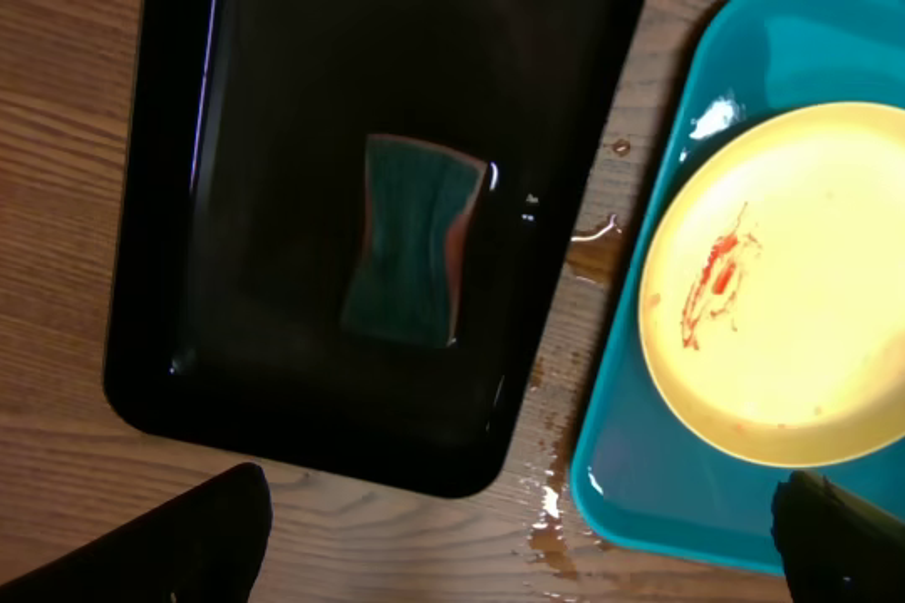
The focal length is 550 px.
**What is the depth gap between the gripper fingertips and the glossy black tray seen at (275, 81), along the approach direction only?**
19.8 cm

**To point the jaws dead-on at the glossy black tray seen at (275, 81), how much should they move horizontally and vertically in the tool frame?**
11.5 cm left, then 5.4 cm up

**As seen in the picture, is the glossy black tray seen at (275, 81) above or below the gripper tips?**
above

